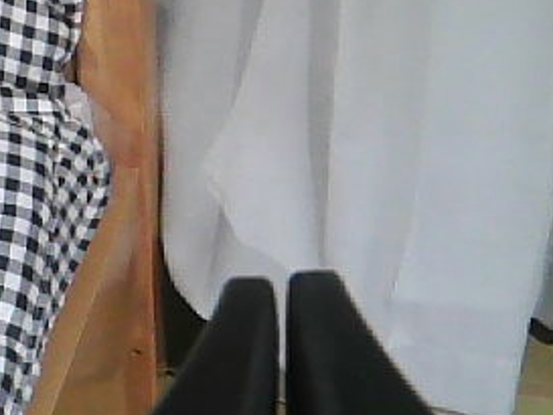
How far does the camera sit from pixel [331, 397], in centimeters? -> ~9.1 cm
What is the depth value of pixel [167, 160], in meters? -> ~1.029 m
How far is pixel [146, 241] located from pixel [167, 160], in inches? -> ~3.4 in
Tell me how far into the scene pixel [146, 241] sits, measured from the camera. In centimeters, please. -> ~103.8 cm
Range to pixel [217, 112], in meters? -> ~1.013 m
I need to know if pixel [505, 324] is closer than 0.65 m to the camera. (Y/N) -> N
